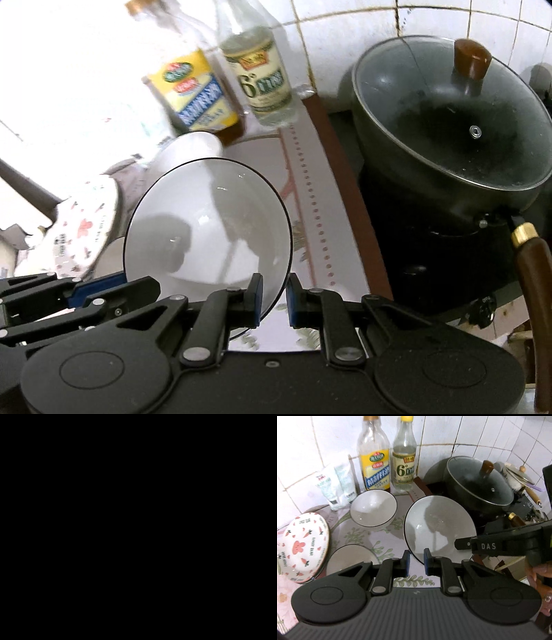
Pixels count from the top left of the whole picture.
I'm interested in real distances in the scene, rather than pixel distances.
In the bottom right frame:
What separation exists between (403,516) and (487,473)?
0.29m

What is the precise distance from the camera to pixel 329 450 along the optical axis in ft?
0.77

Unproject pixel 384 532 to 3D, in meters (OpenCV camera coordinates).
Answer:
(-0.082, 0.025, 0.327)

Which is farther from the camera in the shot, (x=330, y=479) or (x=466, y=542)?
(x=330, y=479)

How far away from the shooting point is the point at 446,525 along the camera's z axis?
8.57 inches

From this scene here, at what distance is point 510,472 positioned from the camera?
19.46 inches

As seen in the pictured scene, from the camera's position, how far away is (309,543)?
0.831 feet

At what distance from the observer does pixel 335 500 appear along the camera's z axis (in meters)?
0.31

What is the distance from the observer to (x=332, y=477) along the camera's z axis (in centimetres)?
27.3

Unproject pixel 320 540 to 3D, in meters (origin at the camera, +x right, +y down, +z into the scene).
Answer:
(-0.244, 0.047, 0.263)

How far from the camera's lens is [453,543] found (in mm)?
208

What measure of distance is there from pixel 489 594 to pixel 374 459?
32.1 cm

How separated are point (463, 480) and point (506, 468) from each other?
442 millimetres

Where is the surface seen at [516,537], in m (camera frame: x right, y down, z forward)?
(0.095, 0.015, 0.093)

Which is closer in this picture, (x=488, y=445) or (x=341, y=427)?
(x=341, y=427)

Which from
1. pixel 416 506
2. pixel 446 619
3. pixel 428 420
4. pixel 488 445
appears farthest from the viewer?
pixel 488 445

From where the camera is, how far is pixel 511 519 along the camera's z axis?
268 millimetres

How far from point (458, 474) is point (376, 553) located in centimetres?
30.0

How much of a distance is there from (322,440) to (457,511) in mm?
348

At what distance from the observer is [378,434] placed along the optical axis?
23.8 centimetres

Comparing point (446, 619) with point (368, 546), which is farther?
point (368, 546)

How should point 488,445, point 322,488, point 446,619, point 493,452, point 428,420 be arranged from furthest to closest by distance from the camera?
point 493,452 > point 488,445 > point 428,420 > point 322,488 > point 446,619

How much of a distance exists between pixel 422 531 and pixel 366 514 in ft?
0.64
